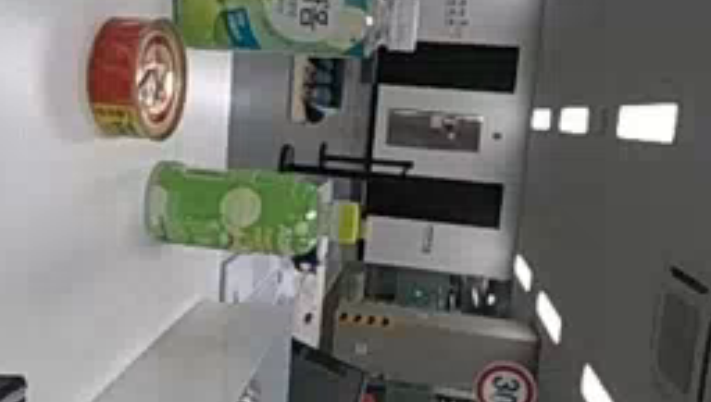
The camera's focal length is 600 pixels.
Work out how far the point at (481, 56) is from the camera's viewpoint. (Unit: metres)
9.13 m or so.
If I drew a straight line from the point at (523, 220) to the point at (445, 184), how long would it be? (Unit: metres)
Looks like 1.26 m.
Let me know the depth of the point at (445, 184). (Unit: metres)
About 9.47 m.
Depth check: which is nearer the camera, the point at (490, 278) or the point at (595, 18)?
I'd say the point at (595, 18).
What's the length of the vector from the point at (481, 56) to the point at (490, 278)? (Unit: metres)
They're about 3.42 m apart.
